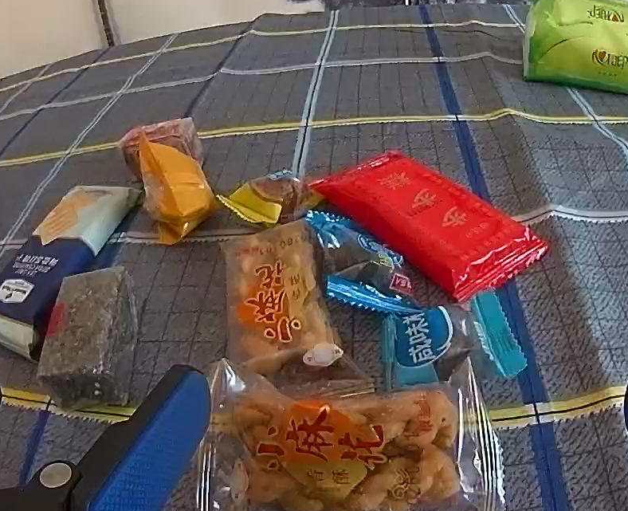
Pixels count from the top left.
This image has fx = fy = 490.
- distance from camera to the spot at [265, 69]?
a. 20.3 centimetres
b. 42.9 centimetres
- b. 42.9 centimetres
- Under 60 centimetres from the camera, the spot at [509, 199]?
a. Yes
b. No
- a. Yes
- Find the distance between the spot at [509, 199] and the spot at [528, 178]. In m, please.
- 0.020 metres
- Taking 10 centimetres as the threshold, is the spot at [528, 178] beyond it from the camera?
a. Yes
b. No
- a. Yes
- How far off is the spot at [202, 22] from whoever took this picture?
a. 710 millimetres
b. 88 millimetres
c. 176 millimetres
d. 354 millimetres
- a. 710 millimetres
